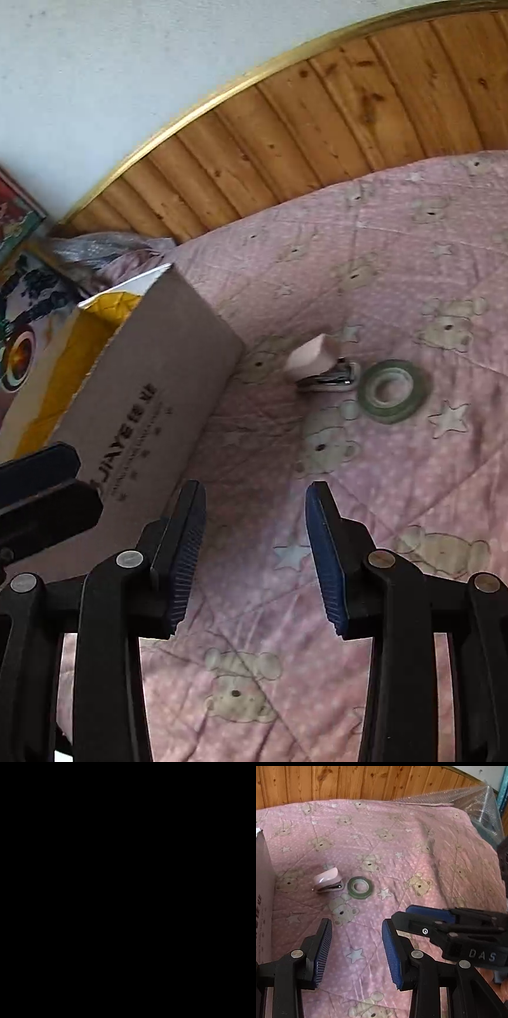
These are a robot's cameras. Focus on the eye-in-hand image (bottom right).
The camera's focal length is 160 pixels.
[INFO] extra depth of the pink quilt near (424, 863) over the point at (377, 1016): 8 in
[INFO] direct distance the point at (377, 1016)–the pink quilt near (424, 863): 13 in
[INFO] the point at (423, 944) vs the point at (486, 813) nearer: the point at (423, 944)
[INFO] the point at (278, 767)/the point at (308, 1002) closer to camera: the point at (308, 1002)
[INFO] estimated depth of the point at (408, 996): 9 in
